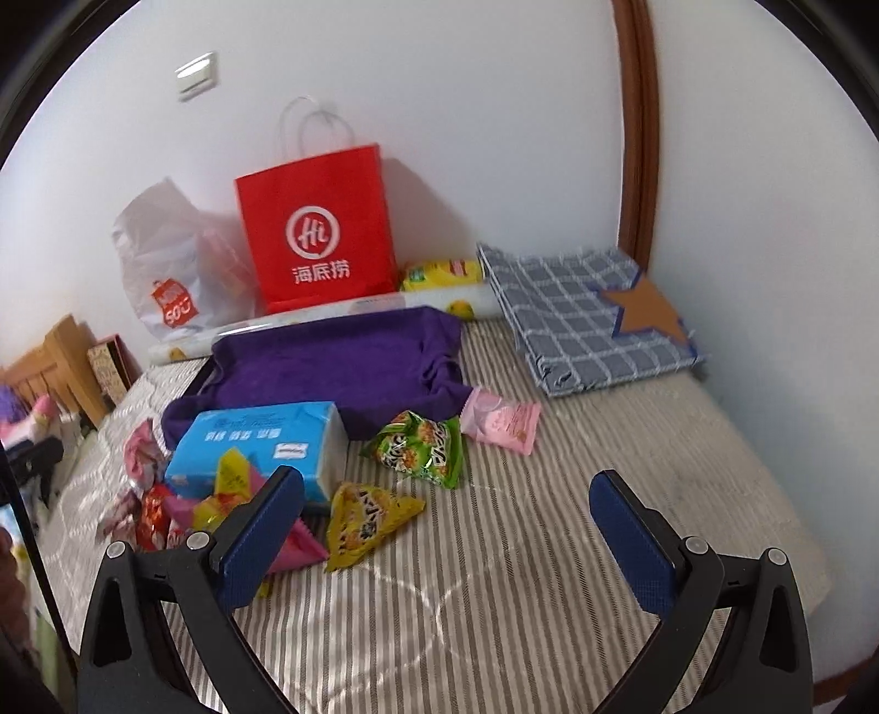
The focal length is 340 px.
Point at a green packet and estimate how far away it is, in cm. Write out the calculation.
Position in the image: (413, 445)
Endpoints: (381, 428), (462, 455)
Span in pixels = sqrt((462 - 381)**2 + (455 - 428)**2) = 85 px
True span ~ 7.1 cm
Distance from the camera = focal length * true span / span in pixels = 340 * 7.1 / 85 = 28.4 cm
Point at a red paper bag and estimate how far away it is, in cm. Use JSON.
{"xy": [316, 216], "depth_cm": 43.3}
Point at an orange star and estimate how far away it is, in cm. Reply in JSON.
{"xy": [645, 308], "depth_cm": 42.5}
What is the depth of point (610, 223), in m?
0.58
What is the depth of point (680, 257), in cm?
46.2
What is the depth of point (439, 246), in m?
0.59
